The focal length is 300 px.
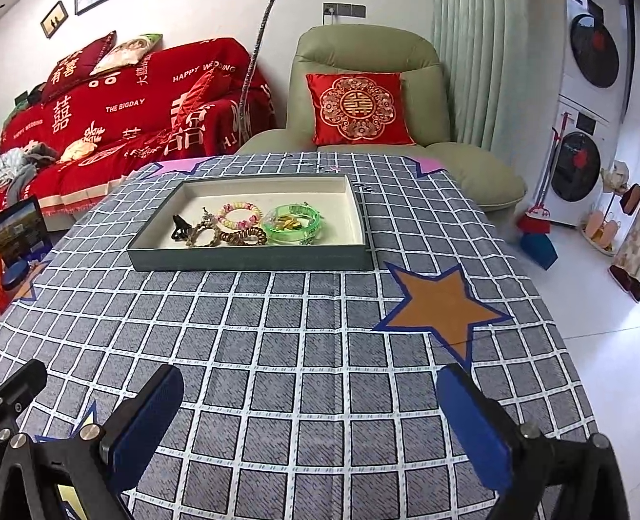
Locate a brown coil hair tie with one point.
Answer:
(245,236)

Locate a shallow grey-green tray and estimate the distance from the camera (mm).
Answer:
[249,259], 330 mm

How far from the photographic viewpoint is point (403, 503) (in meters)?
0.15

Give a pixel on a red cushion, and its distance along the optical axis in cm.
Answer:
(358, 108), 110.6 cm

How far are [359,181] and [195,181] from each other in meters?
0.30

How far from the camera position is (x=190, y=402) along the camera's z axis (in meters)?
0.21

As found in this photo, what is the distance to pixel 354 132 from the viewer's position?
3.648 feet

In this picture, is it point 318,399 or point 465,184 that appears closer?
point 318,399

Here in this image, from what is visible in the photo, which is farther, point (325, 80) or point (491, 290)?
point (325, 80)

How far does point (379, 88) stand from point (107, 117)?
162.5 cm

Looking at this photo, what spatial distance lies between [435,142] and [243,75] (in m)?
1.09

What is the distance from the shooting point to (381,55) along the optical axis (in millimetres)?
1172

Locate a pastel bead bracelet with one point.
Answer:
(240, 213)

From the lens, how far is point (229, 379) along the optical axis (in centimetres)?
22.9

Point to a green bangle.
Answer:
(293, 224)

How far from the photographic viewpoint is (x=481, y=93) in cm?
103.3

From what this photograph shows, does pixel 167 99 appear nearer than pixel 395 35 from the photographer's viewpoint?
No

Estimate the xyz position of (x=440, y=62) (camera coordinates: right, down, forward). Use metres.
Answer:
(0.627, -1.034, 1.222)

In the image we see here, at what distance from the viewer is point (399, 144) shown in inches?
44.11

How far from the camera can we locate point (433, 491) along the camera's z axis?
155 millimetres

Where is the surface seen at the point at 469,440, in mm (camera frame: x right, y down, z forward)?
(48, 56, 74)

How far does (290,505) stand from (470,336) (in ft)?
0.74

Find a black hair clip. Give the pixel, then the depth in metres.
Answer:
[179,229], 0.383 metres
